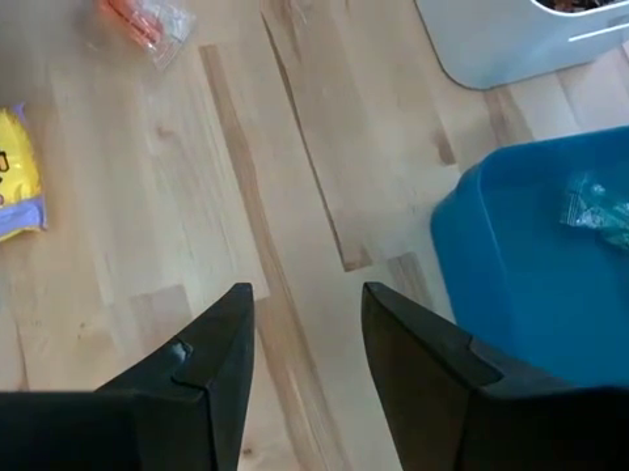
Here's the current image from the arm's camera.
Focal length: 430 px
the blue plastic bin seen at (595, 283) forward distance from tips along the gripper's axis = 128 millimeters
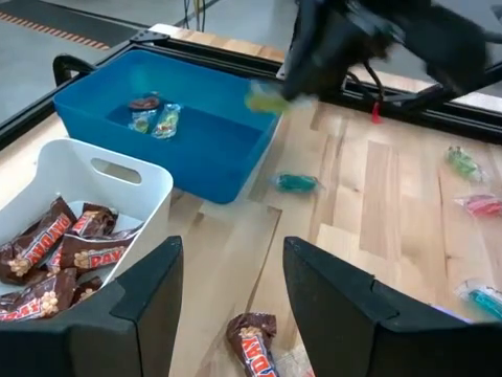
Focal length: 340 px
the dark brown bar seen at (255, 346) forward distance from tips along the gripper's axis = 104 millimeters
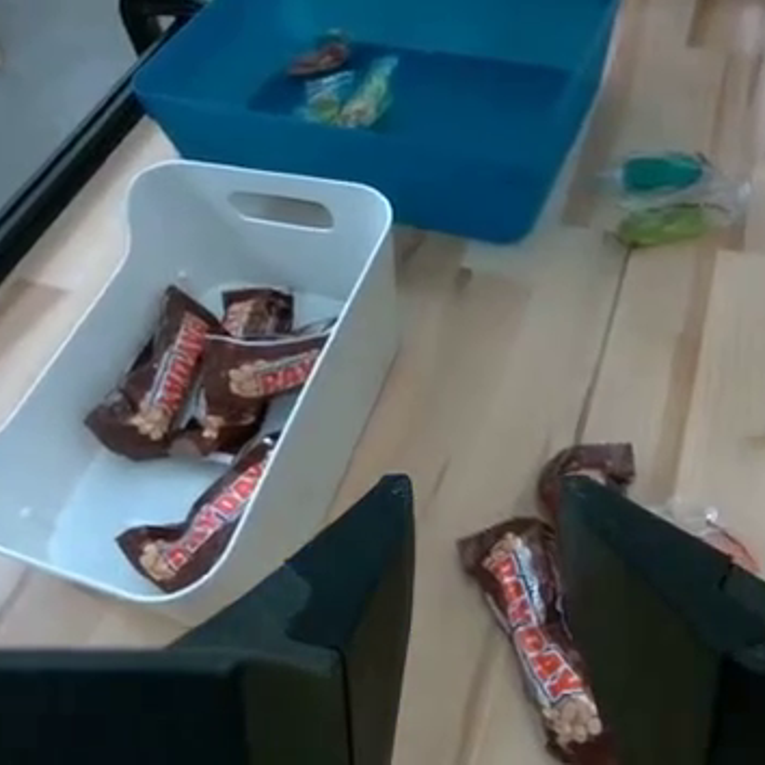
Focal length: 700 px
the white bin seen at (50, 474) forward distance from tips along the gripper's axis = 187 millimeters
